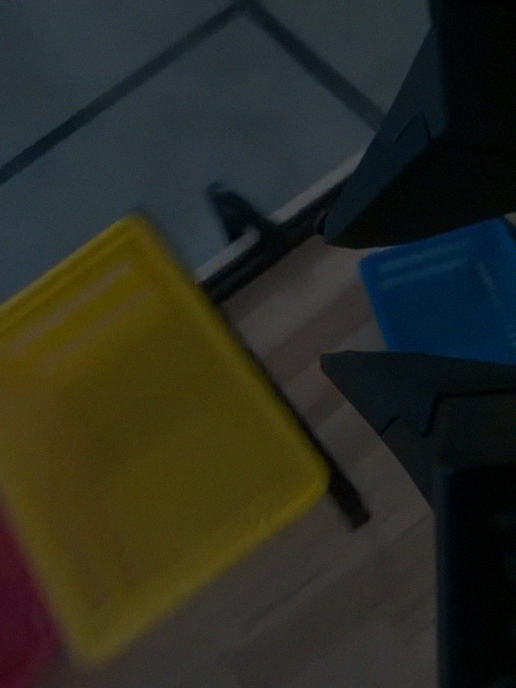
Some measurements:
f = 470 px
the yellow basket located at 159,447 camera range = 255 mm
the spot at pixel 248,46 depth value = 1709 mm
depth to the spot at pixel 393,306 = 403 mm
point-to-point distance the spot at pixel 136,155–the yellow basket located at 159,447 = 1608 mm
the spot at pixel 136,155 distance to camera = 1640 mm
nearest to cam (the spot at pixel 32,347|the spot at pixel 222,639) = The spot at pixel 32,347
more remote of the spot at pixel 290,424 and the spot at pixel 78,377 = The spot at pixel 78,377
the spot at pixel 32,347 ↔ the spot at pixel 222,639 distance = 267 mm
